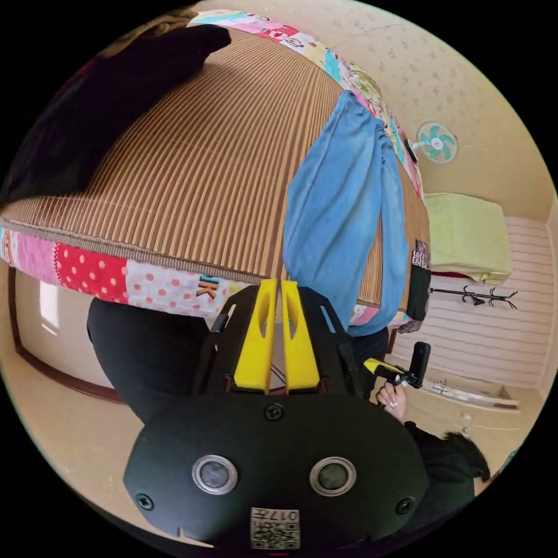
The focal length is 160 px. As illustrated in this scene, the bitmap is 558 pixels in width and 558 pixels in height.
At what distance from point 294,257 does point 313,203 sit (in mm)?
107

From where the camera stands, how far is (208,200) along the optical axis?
182 millimetres

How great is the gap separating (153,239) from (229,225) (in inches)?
3.86

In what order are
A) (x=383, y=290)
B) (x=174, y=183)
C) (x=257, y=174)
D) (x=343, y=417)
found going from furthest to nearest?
(x=383, y=290) > (x=257, y=174) > (x=174, y=183) > (x=343, y=417)

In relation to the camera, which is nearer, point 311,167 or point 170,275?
point 170,275

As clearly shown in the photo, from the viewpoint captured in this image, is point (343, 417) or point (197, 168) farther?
point (197, 168)

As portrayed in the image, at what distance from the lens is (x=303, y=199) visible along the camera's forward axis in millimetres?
249

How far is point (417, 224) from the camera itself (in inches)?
29.60

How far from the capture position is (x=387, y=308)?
1.593 feet

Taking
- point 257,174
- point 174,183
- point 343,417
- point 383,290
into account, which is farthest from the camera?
point 383,290

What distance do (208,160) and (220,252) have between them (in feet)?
0.44

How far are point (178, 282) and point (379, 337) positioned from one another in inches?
27.81

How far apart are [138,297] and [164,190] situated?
141 millimetres

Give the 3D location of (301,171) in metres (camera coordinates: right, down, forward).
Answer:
(0.037, -0.207, 0.254)

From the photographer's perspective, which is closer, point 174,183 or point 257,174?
point 174,183

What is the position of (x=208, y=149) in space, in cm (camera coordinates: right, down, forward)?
(-10.4, -19.2, 16.9)

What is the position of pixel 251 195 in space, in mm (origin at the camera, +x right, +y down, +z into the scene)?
(-44, -130, 215)

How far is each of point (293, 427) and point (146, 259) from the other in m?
0.21

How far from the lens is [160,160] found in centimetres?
13.8

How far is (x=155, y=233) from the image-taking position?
15.3 centimetres

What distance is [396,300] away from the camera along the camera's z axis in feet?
1.68

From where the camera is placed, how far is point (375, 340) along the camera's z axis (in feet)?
1.87

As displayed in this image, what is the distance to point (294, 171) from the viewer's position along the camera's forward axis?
255mm
